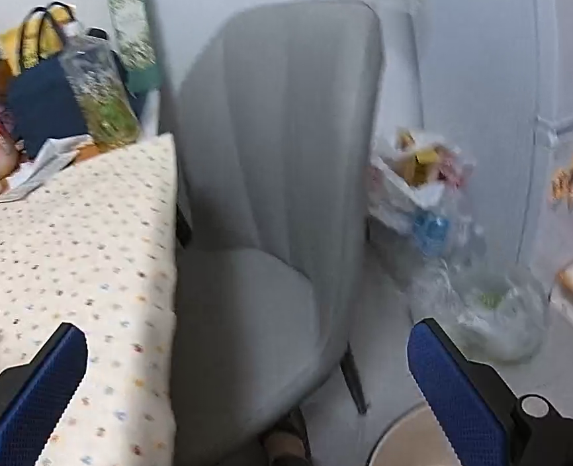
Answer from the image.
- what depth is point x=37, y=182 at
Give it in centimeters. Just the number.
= 59.5
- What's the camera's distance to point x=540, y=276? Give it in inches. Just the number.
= 38.1
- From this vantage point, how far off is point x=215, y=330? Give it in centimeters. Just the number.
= 68.1
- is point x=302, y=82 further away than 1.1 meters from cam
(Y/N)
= N
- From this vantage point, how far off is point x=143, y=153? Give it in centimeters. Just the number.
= 58.2
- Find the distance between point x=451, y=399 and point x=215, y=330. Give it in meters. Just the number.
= 0.628
